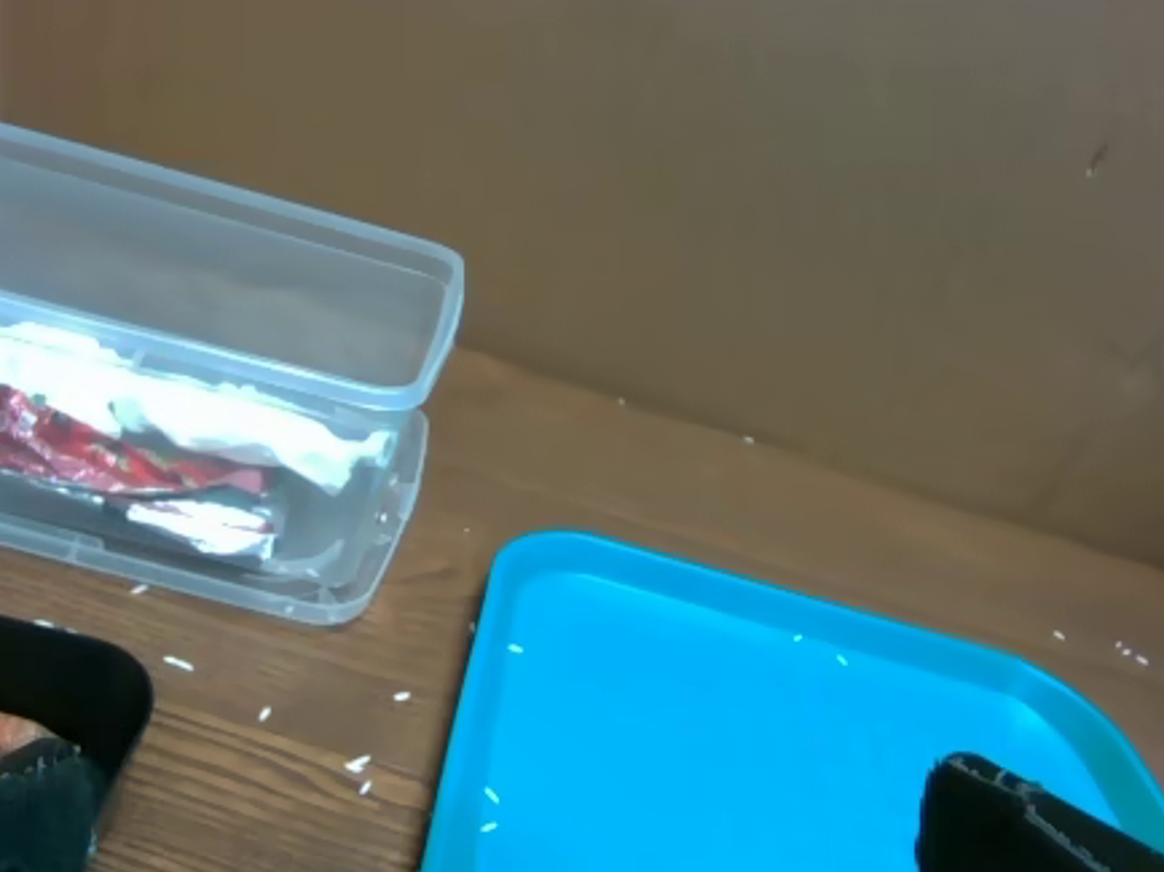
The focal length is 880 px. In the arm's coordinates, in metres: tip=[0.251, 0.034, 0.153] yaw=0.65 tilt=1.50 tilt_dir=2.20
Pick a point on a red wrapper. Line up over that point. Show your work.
Red wrapper: pixel (14, 436)
Going straight down, the gripper lands: below the image
Offset right in the image ≈ -0.161 m
Offset up in the image ≈ 0.226 m
Image right, in the arm's axes = (cos(yaw), sin(yaw)) = (cos(0.65), sin(0.65)) = (0.796, 0.605)
Image up, in the arm's axes = (-sin(yaw), cos(yaw)) = (-0.605, 0.796)
Move = offset right × image right + offset up × image up = -0.161 × (0.796, 0.605) + 0.226 × (-0.605, 0.796) = (-0.265, 0.082) m
Target = tip + move = (0.251, 0.034) + (-0.265, 0.082) = (-0.014, 0.116) m
Distance to move = √((-0.265)² + 0.082²) = 0.277 m
Lined up before the move (within 0.02 m)? 0.277 ≥ 0.02, so no
